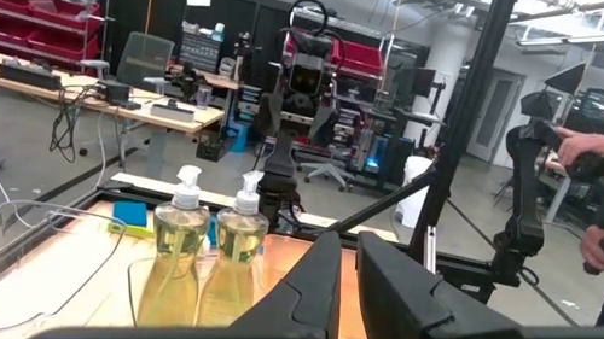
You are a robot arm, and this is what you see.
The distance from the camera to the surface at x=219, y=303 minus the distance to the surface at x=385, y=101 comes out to -13.3 ft.
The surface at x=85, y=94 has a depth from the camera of 6.6 ft.
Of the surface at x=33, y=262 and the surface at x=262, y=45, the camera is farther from the surface at x=262, y=45.
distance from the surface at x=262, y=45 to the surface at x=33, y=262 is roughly 14.5 ft
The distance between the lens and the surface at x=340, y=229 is 3.0 ft.
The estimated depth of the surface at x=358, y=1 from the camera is 16.0 ft.
